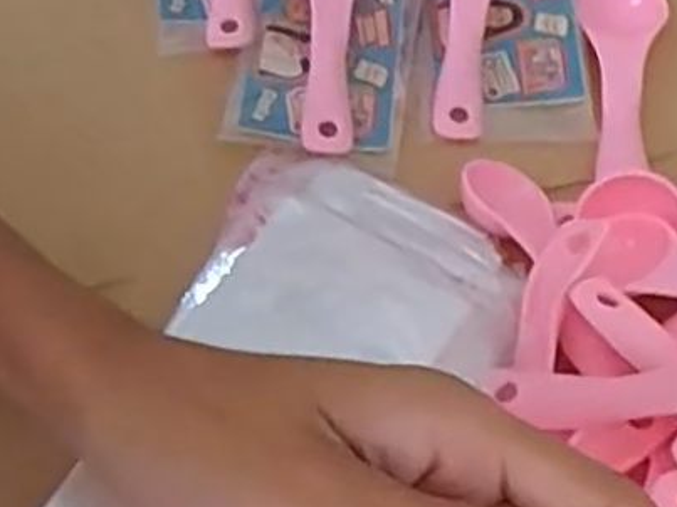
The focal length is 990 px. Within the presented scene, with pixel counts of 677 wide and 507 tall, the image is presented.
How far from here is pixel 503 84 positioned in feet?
1.376

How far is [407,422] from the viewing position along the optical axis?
210 mm

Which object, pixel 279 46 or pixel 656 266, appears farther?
pixel 279 46

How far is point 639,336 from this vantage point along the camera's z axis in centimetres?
31.4

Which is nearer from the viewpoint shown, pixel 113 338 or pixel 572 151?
pixel 113 338

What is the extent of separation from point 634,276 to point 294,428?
6.66 inches

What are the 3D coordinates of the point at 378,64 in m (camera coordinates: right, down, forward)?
(0.016, -0.077, 0.408)

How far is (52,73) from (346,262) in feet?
0.604

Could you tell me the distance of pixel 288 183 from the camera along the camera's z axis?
0.356 metres

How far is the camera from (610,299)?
1.062 feet

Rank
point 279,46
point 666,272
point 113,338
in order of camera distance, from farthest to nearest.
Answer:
point 279,46
point 666,272
point 113,338

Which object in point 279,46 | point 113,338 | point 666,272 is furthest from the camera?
point 279,46

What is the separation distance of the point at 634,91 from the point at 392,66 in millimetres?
100

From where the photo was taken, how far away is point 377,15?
1.373 ft

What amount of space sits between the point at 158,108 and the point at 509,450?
11.45 inches

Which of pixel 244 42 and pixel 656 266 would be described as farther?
pixel 244 42

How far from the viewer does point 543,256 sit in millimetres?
348

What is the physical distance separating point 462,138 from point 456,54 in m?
0.042

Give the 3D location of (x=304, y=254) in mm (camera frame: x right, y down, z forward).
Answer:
(-12, 0, 342)

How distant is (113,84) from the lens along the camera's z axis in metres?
0.447

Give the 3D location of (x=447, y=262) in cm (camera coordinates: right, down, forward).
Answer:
(3.8, 0.3, 35.1)

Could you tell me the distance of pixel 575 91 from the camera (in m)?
0.416

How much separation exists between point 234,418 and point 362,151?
196 millimetres
